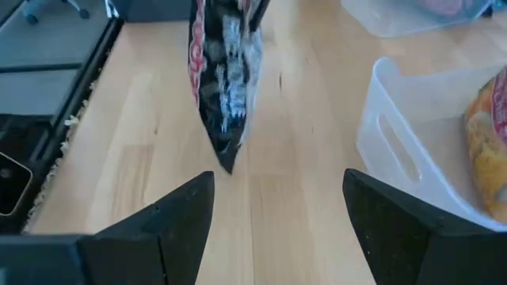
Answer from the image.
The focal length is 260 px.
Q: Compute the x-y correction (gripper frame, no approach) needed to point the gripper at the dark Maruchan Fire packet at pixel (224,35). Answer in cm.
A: Move 2.7 centimetres to the left and 6.2 centimetres up.
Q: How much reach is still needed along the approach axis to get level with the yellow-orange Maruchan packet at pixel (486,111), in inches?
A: About 4.3 inches, forward only.
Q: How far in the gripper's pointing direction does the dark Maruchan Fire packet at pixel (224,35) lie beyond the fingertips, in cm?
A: 7.3 centimetres forward.
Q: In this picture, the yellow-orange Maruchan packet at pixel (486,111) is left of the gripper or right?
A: I'm going with right.
